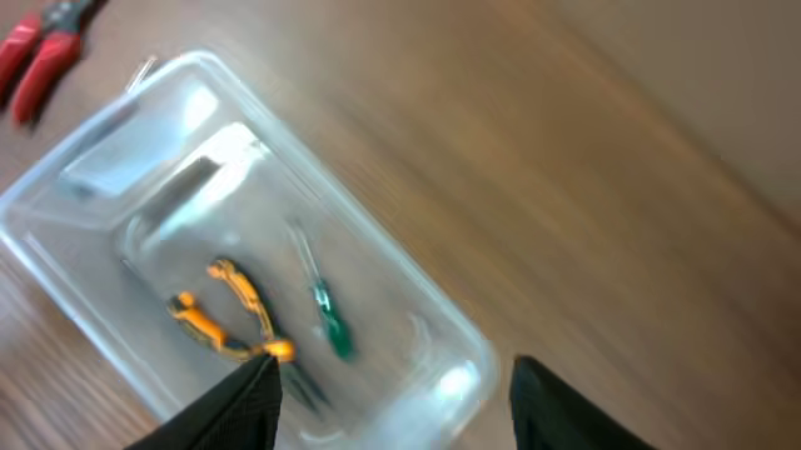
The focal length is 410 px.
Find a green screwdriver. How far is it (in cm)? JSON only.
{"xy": [334, 325], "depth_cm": 37.7}
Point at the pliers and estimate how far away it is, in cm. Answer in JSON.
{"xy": [51, 26], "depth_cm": 38.6}
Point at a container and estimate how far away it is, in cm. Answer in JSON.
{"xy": [179, 183], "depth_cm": 38.5}
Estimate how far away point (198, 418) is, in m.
0.062
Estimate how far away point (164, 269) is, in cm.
37.1
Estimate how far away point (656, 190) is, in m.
0.433
